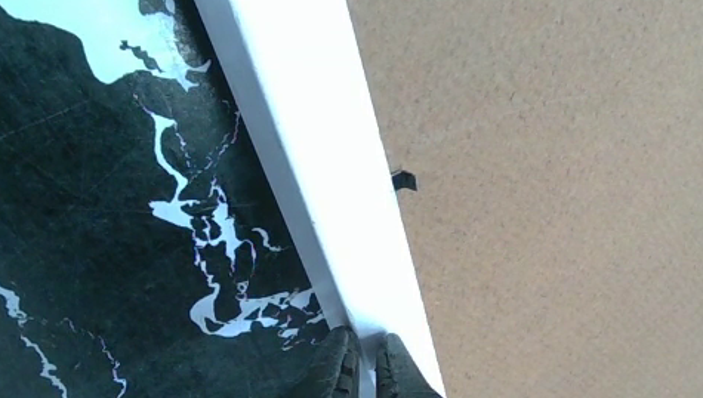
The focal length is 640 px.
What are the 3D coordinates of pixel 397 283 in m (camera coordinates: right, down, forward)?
(0.010, 0.019, 0.143)

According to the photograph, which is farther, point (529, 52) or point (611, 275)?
point (611, 275)

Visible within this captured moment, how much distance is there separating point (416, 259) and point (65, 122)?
0.079 metres

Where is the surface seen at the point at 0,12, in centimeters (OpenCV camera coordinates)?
(-5.5, -2.9, 10.5)

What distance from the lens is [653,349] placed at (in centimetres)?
22.8

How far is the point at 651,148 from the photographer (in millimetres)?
173

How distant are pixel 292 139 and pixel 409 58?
29mm

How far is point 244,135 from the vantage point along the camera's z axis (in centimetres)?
13.4

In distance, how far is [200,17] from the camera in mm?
118

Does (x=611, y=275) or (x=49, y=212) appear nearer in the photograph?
(x=49, y=212)

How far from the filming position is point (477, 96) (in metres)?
0.137

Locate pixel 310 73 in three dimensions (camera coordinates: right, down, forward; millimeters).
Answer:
(-7, -21, 111)

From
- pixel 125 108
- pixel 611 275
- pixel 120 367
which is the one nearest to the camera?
pixel 125 108

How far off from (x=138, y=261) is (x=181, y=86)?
3.8cm

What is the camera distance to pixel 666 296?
8.42 inches

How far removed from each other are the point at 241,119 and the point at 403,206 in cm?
3.9

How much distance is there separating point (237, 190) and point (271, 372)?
56 mm

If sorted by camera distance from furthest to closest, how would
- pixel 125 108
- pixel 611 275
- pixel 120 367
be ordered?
1. pixel 611 275
2. pixel 120 367
3. pixel 125 108

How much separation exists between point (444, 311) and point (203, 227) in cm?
6.5

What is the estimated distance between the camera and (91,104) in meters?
0.117

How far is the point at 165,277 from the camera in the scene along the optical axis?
14.0 cm

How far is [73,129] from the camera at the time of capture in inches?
4.63

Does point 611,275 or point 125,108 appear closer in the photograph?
point 125,108
